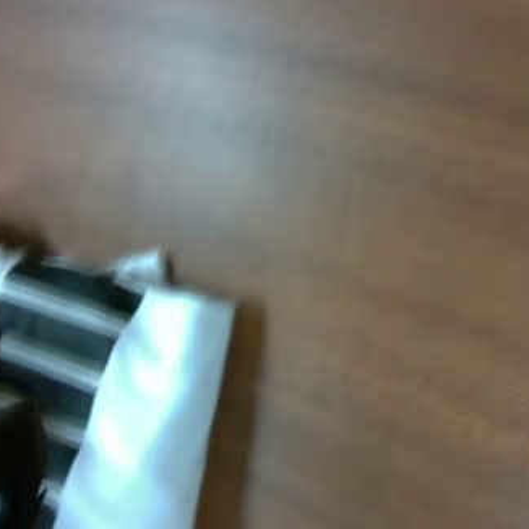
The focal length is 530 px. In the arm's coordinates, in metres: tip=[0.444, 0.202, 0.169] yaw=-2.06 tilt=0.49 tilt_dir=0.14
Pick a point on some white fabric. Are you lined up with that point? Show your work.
White fabric: pixel (138, 469)
Where the gripper would land: (416, 291)
Error right in the picture ≈ -0.142 m
Error up in the picture ≈ -0.099 m
Picture right, in the arm's axes = (cos(yaw), sin(yaw)) = (cos(-2.06), sin(-2.06)) = (-0.470, -0.883)
Picture up, in the arm's axes = (-sin(yaw), cos(yaw)) = (0.883, -0.470)
Move = error right * picture right + error up * picture up = -0.142 * (-0.470, -0.883) + (-0.099) * (0.883, -0.470) = (-0.021, 0.172) m
Target = tip + move = (0.444, 0.202) + (-0.021, 0.172) = (0.423, 0.374) m
Length of the move = sqrt((-0.021)^2 + 0.172^2) = 0.173 m
Lined up (within 0.02 m)? 0.173 >= 0.02, so no
